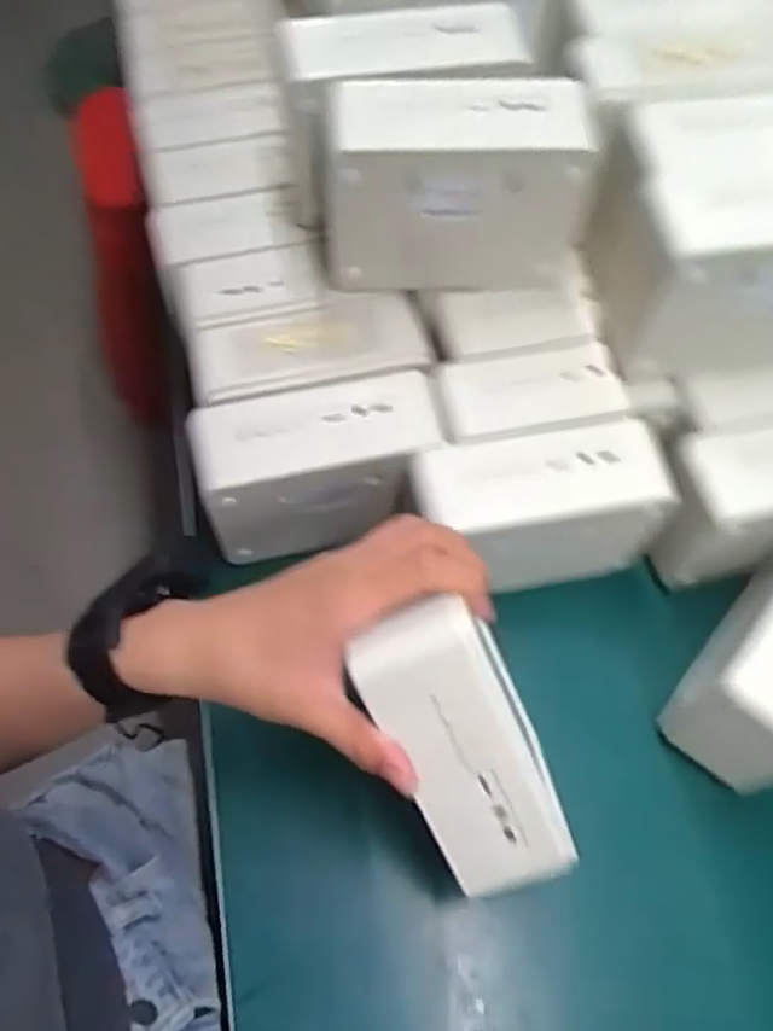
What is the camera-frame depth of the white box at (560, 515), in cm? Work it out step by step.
Opposite edges: (420, 513), (669, 476)
Actual size parallel to the image plane: about 15.0 cm
Apparent size = sqrt((669 - 420)^2 + (513 - 476)^2) = 252 px
Focal length: about 790 px
Depth = focal length * actual size / apparent size = 790 * 15.0 / 252 = 47.0 cm
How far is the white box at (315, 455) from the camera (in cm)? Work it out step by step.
Opposite edges: (196, 484), (442, 439)
Actual size parallel to the image plane: about 15.0 cm
Apparent size = sqrt((442 - 196)^2 + (484 - 439)^2) = 250 px
Depth = focal length * actual size / apparent size = 790 * 15.0 / 250 = 47.4 cm
